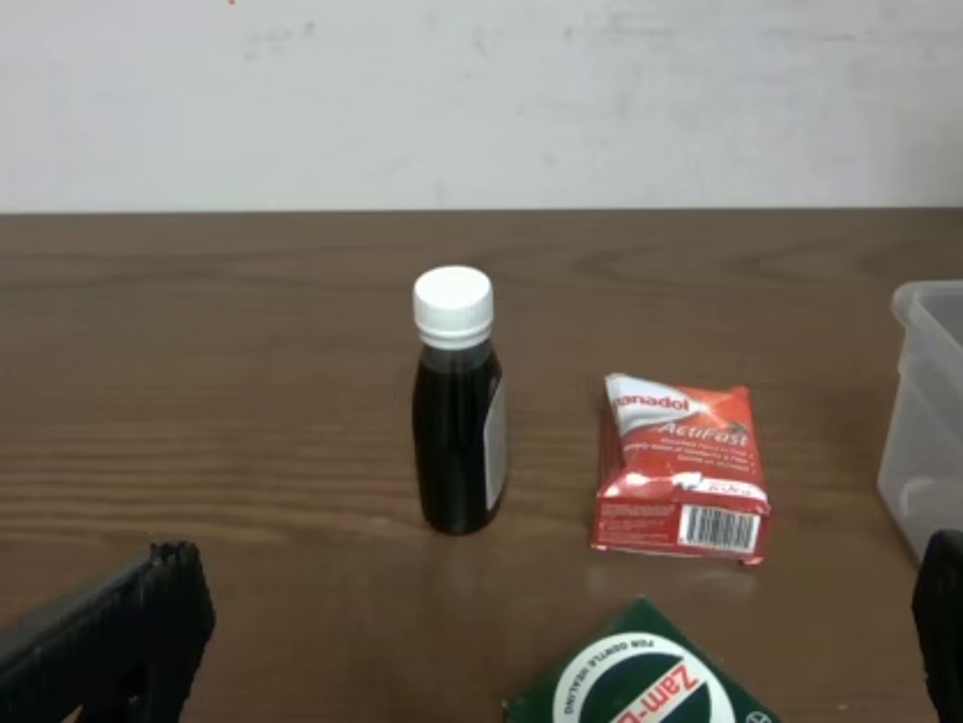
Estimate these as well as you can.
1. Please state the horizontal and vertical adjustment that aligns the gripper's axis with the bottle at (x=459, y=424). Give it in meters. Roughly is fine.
0.03m left, then 0.10m down
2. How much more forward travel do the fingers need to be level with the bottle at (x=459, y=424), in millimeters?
~171mm
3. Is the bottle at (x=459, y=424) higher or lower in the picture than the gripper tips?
higher
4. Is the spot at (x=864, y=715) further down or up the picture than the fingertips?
down
